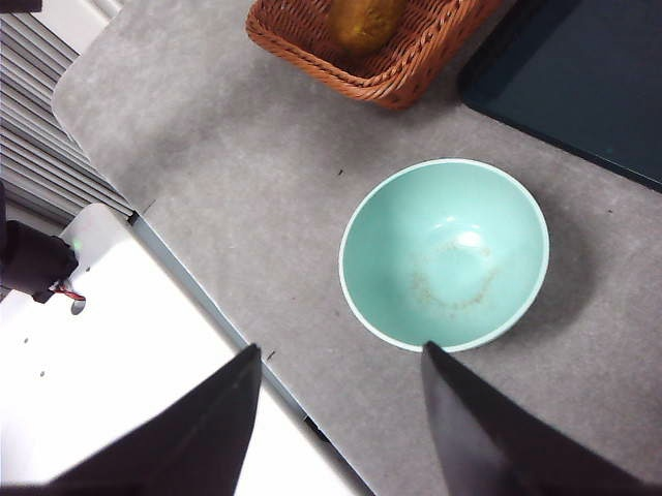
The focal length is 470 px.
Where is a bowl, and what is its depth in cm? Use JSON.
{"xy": [445, 254], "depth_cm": 32.2}
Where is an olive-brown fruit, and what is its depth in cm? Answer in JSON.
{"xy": [364, 22], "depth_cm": 38.0}
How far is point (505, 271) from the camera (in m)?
0.299
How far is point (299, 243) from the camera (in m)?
0.377
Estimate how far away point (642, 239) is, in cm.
27.6
